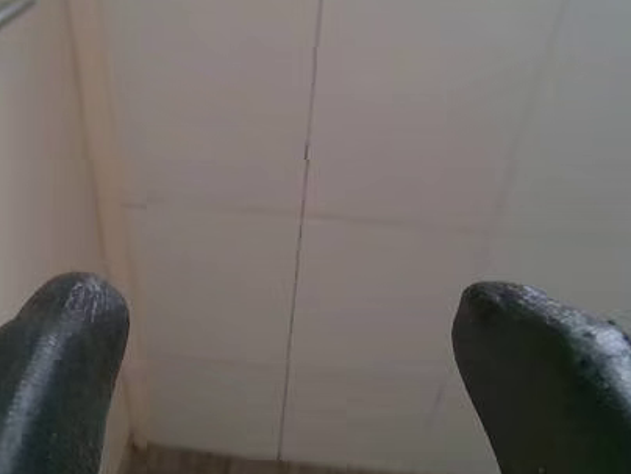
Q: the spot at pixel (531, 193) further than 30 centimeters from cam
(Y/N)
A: Y
